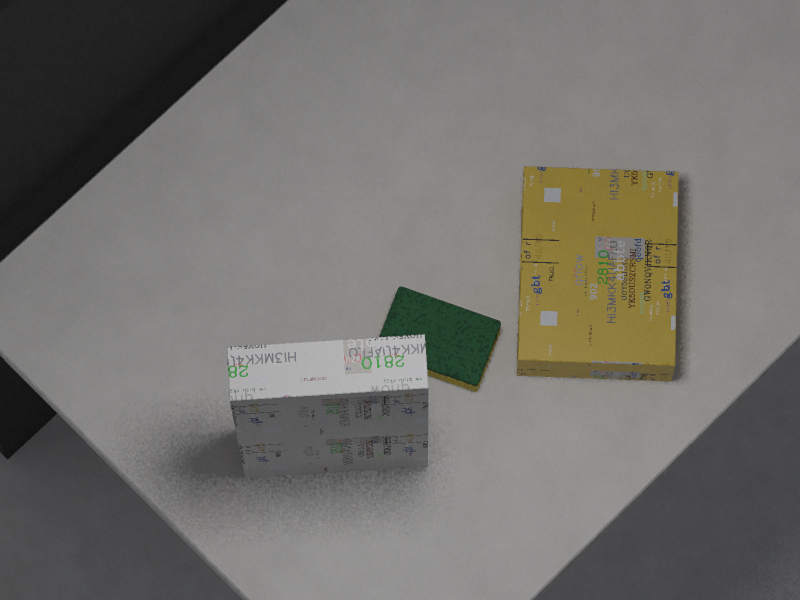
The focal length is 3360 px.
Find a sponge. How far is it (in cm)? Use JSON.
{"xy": [446, 336], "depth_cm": 349.5}
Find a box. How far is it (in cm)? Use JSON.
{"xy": [598, 274], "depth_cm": 348.2}
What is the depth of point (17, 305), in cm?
353.9
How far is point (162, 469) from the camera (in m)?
3.485
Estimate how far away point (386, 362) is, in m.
3.207
